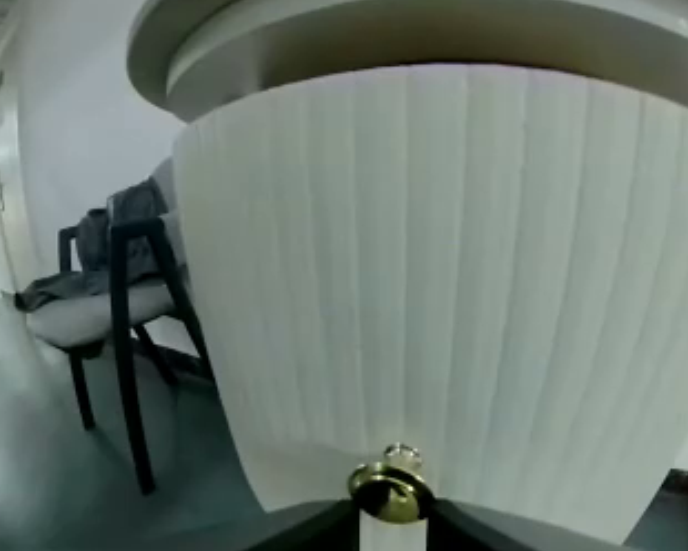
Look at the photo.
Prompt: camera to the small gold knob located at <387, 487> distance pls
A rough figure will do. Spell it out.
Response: four inches

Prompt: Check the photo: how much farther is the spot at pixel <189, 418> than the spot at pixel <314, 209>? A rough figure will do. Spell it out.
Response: thirty-three inches

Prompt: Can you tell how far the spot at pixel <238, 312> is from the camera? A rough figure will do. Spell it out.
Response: five inches

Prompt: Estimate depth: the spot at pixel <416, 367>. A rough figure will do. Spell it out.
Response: four inches

